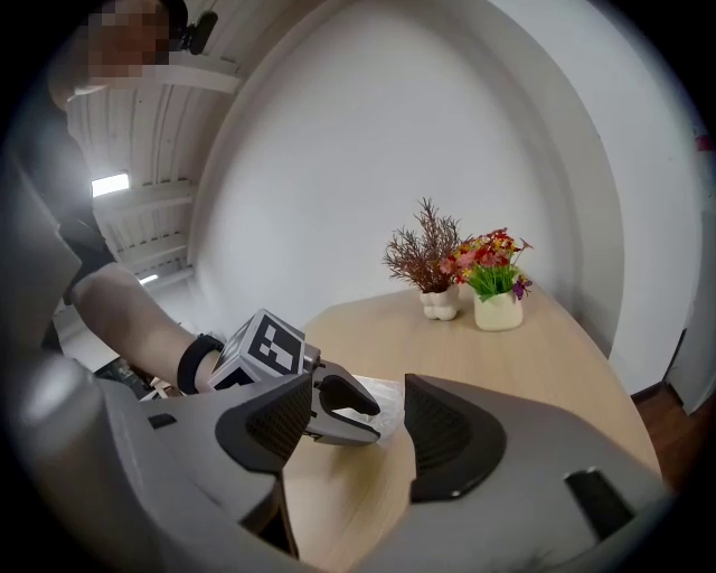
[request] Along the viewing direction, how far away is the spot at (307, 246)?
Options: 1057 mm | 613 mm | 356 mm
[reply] 1057 mm
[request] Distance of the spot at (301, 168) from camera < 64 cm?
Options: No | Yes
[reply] No
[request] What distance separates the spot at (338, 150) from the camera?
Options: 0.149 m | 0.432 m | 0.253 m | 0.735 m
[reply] 0.735 m
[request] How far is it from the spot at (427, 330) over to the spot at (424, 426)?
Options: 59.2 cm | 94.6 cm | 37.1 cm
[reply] 37.1 cm
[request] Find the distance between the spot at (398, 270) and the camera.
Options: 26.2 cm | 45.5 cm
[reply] 45.5 cm
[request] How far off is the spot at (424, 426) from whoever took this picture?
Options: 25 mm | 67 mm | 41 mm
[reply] 67 mm
